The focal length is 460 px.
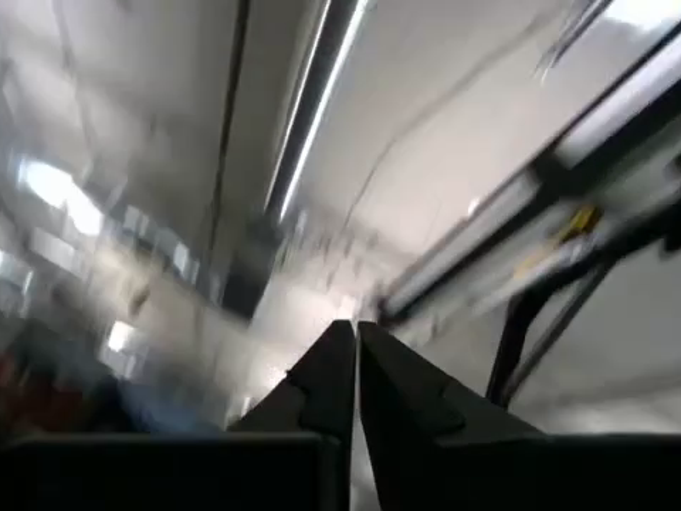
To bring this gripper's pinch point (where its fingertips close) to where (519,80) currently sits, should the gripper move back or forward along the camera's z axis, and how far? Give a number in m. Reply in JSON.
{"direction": "forward", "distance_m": 1.414}

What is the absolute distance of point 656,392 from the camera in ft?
7.163

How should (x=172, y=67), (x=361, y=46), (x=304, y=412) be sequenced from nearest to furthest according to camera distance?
(x=304, y=412), (x=361, y=46), (x=172, y=67)

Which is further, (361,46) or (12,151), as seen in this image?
(12,151)

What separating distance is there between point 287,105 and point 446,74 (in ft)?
2.267

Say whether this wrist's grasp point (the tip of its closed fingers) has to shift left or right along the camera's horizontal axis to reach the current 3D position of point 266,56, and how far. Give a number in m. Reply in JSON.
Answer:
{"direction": "left", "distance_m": 0.298}

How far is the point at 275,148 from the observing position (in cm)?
218.6

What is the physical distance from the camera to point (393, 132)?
1.866 m

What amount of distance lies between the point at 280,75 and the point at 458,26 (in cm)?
73.0

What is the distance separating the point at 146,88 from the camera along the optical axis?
84.70 inches

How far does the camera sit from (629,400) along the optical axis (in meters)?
2.294

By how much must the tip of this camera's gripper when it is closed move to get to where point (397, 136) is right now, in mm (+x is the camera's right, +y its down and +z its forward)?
(223, -496, 1759)

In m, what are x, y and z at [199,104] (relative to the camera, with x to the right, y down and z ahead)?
(-0.666, -0.710, 2.122)

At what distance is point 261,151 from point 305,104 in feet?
1.449

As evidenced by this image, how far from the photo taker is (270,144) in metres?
2.171

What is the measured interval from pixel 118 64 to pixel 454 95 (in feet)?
5.058

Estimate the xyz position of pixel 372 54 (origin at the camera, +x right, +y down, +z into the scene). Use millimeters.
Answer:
(109, -705, 1623)

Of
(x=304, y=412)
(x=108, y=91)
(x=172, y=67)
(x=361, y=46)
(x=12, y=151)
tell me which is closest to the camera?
(x=304, y=412)

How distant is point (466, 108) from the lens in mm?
1664

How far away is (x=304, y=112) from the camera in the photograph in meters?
1.927

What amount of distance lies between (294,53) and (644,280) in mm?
1566

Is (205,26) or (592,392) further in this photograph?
(592,392)

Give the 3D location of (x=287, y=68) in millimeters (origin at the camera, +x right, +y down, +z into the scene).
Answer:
(-213, -735, 1803)

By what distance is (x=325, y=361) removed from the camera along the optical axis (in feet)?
0.267

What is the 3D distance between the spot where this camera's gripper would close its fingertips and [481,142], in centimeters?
178.4

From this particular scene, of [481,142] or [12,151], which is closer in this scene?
[481,142]

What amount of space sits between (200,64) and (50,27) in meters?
0.798
